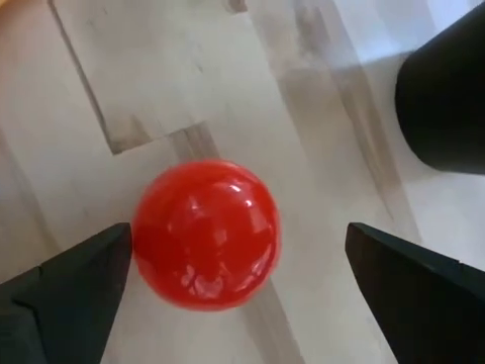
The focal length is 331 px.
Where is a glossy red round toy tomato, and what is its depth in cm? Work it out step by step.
Pixel: (206, 235)
Opposite edges: (200, 161), (211, 311)
Apparent size = sqrt((211 - 200)^2 + (311 - 161)^2) = 150 px
Physical size: about 5.3 cm
Depth = focal length * physical size / apparent size = 331 * 5.3 / 150 = 11.7 cm
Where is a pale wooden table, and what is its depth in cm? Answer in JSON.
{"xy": [200, 92], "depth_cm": 15.5}
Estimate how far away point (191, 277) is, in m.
0.11
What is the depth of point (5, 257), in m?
0.12
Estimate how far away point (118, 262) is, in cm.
9.4
